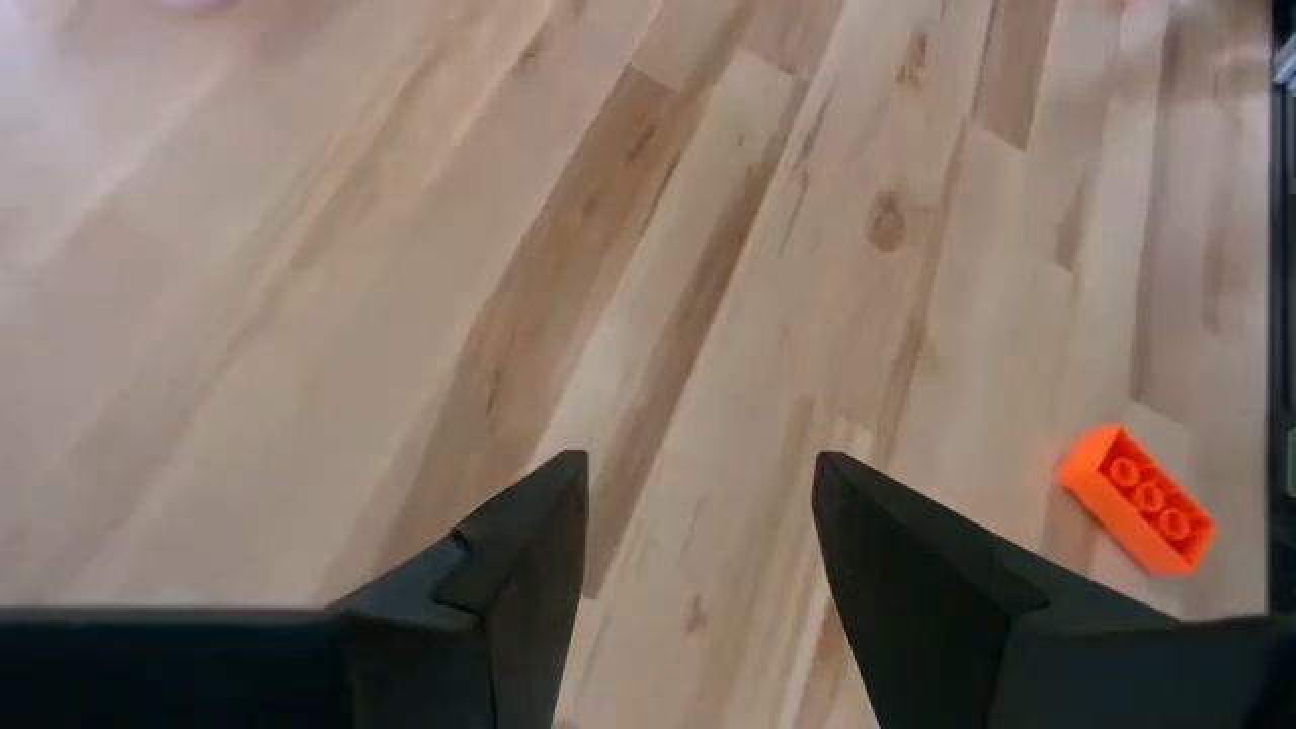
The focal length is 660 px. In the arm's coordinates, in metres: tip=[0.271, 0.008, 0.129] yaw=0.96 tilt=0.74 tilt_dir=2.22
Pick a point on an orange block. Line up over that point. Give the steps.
Orange block: pixel (1118, 482)
Spot straight below the gripper: (576, 552)
Gap right in the picture ≈ 0.238 m
Gap up in the picture ≈ 0.033 m
Picture right, in the arm's axes = (cos(yaw), sin(yaw)) = (cos(0.96), sin(0.96)) = (0.574, 0.819)
Picture up, in the arm's axes = (-sin(yaw), cos(yaw)) = (-0.819, 0.574)
Move = gap right · picture right + gap up · picture up = 0.238 · (0.574, 0.819) + 0.033 · (-0.819, 0.574) = (0.110, 0.214) m
Target = tip + move = (0.271, 0.008) + (0.110, 0.214) = (0.381, 0.222) m
Distance to move = √(0.110² + 0.214²) = 0.241 m
Lined up to begin with (within 0.02 m)? 0.241 ≥ 0.02, so no
